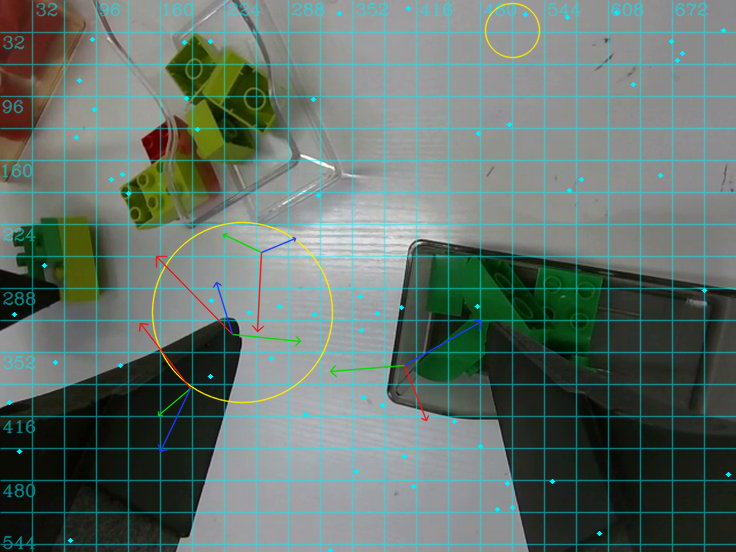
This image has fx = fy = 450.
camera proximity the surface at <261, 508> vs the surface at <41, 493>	surface at <41, 493>
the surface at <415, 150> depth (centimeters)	27.3
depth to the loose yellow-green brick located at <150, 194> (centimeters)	28.7
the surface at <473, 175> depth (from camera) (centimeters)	26.4
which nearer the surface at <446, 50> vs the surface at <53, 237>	surface at <446, 50>
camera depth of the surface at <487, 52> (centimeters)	25.7
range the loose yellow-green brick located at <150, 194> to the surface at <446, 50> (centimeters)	20.5
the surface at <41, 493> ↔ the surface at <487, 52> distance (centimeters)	27.3
